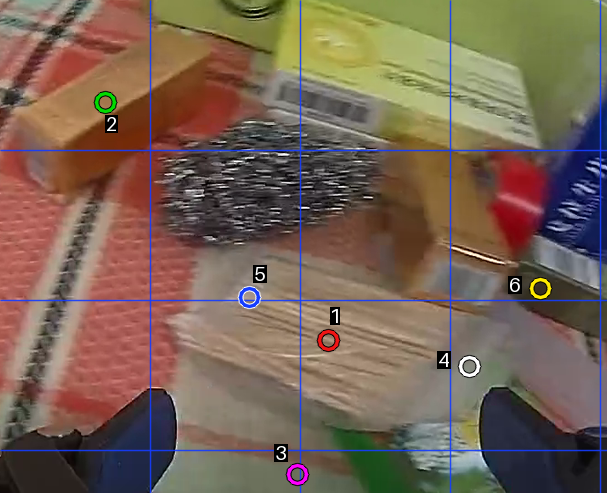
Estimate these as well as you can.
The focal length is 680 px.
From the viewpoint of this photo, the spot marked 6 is 10.2 inches away.
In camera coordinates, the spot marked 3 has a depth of 7.6 inches.
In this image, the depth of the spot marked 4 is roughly 8.4 inches.
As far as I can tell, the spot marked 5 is 9.1 inches from the camera.
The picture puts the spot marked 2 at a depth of 9.1 inches.
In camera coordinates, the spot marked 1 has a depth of 8.8 inches.
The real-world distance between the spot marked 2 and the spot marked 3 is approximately 5.6 inches.
